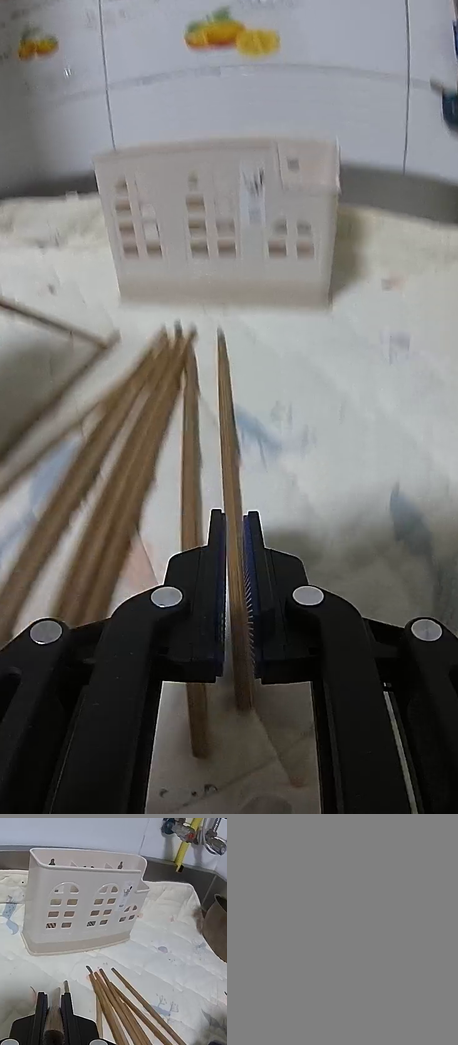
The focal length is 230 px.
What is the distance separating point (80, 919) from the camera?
1.061 ft

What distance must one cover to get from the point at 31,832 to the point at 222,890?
0.56 meters

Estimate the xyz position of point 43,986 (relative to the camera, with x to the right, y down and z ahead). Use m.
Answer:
(-0.090, 0.072, 0.287)

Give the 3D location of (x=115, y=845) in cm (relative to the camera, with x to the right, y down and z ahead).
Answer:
(1.0, -17.9, 46.1)

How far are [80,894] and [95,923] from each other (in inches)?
2.45

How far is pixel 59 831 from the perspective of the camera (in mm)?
384

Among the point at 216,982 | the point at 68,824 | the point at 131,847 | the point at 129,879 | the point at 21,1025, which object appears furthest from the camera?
the point at 131,847

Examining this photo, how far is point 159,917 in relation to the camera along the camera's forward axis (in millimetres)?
535

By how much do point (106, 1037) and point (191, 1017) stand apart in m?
0.15

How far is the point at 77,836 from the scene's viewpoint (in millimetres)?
408

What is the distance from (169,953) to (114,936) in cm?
12.2

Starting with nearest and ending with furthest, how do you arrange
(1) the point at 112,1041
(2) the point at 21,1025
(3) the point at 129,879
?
(2) the point at 21,1025
(1) the point at 112,1041
(3) the point at 129,879

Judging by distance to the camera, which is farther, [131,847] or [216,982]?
[131,847]

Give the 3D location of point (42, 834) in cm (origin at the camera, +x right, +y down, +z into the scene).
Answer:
(-11.8, -17.4, 37.2)

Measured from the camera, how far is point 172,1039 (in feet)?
0.94

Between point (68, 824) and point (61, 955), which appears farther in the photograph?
point (68, 824)

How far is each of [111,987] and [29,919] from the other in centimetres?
14.9

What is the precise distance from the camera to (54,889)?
0.27m

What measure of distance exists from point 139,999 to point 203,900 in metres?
0.50

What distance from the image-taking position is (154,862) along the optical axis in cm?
51.3

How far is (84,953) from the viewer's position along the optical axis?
0.36m

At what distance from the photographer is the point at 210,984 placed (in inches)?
16.04

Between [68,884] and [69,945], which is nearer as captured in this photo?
[68,884]
